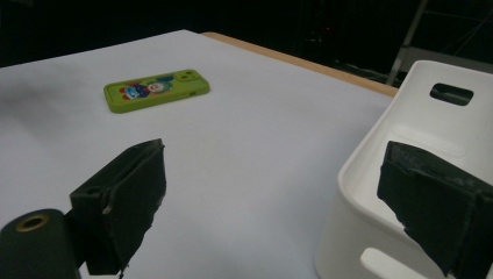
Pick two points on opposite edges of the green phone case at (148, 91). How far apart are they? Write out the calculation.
True size ≈ 14.9 cm
Edge pixels: (106, 99), (206, 81)
Size in the image = sqrt((206 - 106)^2 + (99 - 81)^2) = 102 px
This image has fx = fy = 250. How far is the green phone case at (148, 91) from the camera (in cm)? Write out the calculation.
Distance = focal length * true size / size in the image = 250 * 14.9 / 102 = 36.5 cm
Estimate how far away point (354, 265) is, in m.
0.149
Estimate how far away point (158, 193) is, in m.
0.084
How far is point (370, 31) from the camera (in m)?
2.007
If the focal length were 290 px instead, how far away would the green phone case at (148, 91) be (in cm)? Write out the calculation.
Distance = focal length * true size / size in the image = 290 * 14.9 / 102 = 42.4 cm
